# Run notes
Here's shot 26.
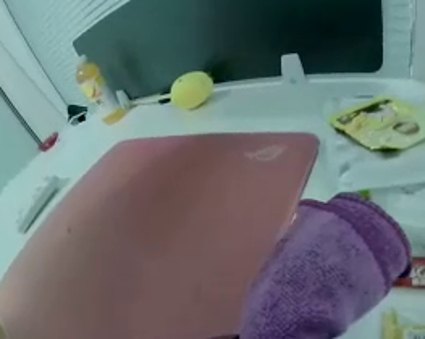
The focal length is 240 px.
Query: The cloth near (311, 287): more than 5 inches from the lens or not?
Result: no
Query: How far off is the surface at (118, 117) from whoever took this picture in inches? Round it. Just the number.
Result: 28
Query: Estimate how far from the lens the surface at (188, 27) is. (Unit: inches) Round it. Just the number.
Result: 20
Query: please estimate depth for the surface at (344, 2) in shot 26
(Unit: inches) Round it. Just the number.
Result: 12
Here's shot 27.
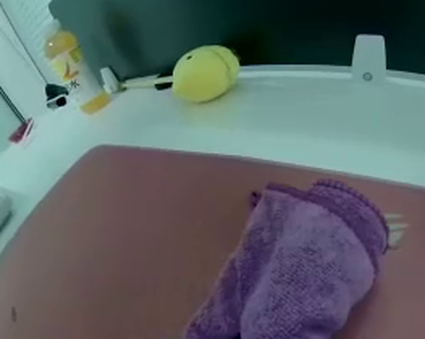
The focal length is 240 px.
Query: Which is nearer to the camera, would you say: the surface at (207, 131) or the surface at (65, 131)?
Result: surface at (207, 131)
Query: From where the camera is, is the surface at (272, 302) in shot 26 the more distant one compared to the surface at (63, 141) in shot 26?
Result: no
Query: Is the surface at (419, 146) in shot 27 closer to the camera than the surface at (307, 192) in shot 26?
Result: yes
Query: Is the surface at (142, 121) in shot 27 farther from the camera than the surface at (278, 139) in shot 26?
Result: yes
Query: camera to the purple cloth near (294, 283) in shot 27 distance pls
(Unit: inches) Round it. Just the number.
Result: 3
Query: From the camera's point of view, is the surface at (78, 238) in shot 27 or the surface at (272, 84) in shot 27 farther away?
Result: surface at (272, 84) in shot 27
